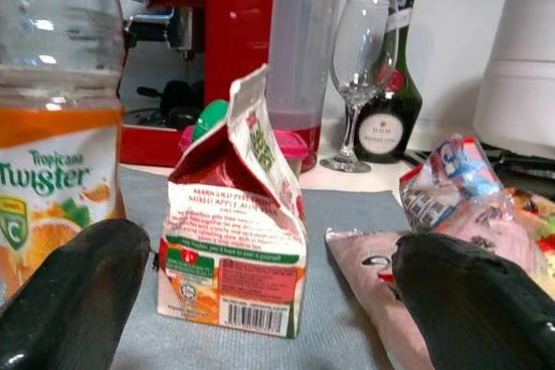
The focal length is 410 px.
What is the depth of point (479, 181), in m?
0.195
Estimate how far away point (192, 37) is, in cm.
47.8
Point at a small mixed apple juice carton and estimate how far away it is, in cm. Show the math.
Position in the image: (236, 230)
Opposite edges: (224, 326), (258, 69)
Apparent span = √((258 − 224)² + (326 − 69)²) = 259 px
Physical span ≈ 11.6 cm
Depth = focal length × physical span / apparent span = 410 × 11.6 / 259 = 18.4 cm
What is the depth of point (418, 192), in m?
0.219
